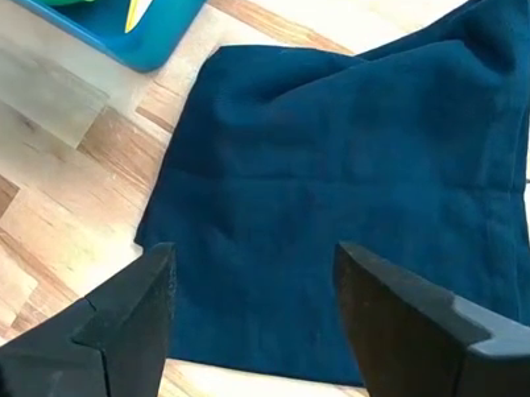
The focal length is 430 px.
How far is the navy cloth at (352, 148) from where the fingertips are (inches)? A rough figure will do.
7

